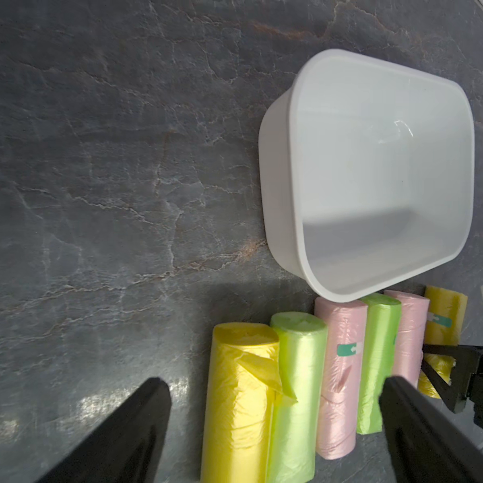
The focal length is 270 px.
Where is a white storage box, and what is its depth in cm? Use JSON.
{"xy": [368, 131], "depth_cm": 29.3}
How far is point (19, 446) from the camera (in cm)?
15.8
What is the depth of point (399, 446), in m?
0.079
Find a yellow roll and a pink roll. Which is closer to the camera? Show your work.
Yellow roll: pixel (244, 378), depth ≈ 18.5 cm
Pink roll: pixel (343, 317), depth ≈ 24.0 cm
Comparison: 18.5 < 24.0
Answer: yellow roll
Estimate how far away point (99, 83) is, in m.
0.165
